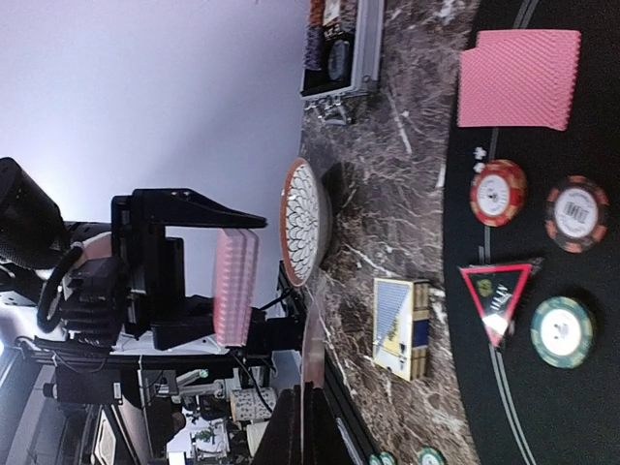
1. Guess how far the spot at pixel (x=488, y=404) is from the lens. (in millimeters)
190
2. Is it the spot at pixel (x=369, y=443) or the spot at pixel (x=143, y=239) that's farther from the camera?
spot at pixel (x=369, y=443)
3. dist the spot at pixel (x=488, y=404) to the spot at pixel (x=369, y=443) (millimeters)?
217
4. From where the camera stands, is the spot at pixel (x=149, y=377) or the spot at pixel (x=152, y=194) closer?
spot at pixel (x=152, y=194)
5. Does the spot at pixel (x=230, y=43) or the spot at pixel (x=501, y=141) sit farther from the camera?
spot at pixel (x=230, y=43)
